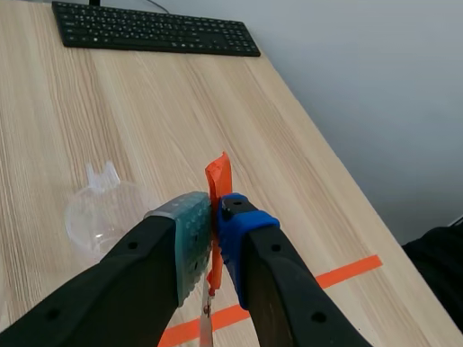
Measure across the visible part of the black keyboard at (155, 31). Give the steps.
True size: about 40.5 cm
Edges: (57, 23), (254, 41)
Size in pixels = sqrt((254 - 57)^2 + (41 - 23)^2) = 198 px
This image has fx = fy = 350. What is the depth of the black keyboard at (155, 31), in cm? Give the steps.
Distance from the camera = focal length * true size / size in pixels = 350 * 40.5 / 198 = 71.6 cm
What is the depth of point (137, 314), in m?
0.083
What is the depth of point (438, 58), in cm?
79.1
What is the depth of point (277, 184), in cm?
58.6
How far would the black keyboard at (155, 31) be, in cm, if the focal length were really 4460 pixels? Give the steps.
Distance from the camera = focal length * true size / size in pixels = 4460 * 40.5 / 198 = 912.3 cm
